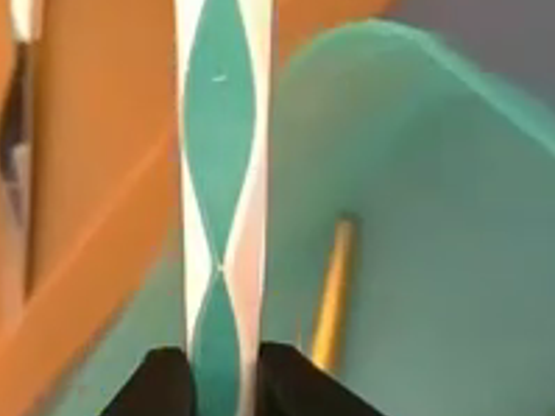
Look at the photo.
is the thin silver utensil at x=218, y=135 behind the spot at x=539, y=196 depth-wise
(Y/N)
N
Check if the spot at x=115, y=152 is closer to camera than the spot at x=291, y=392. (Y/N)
N
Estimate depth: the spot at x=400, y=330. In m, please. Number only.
0.222
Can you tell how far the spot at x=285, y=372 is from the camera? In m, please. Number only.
0.098
